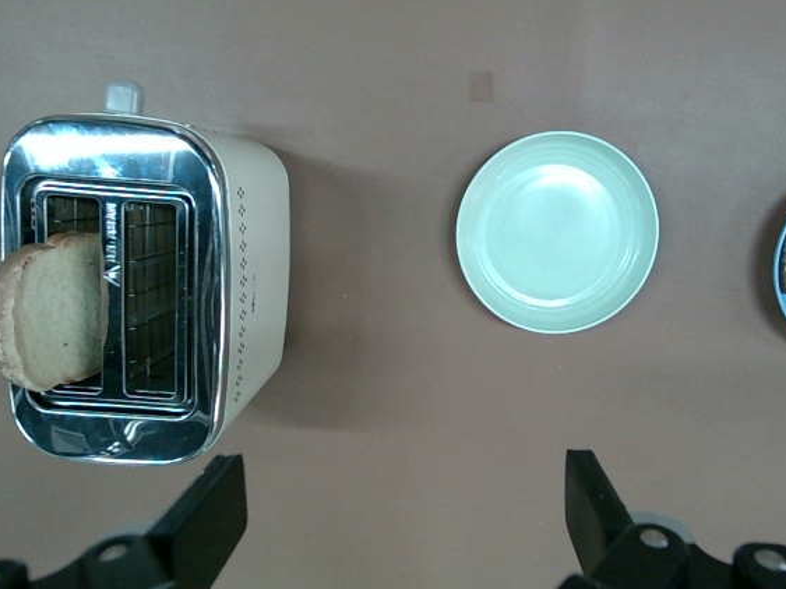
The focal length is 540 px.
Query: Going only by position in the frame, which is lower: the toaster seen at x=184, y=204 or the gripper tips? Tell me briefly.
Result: The gripper tips are lower in the frame.
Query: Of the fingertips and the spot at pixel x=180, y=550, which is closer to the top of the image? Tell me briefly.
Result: The fingertips are nearer the top of the image than the spot at pixel x=180, y=550.
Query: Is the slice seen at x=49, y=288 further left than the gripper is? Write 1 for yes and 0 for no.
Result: 1
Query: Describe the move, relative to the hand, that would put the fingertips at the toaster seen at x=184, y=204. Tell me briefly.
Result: Shift 16.3 centimeters left, 8.2 centimeters up and 20.5 centimeters forward.
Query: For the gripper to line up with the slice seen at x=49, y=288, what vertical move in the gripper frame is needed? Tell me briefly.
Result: 2.7 centimeters up.
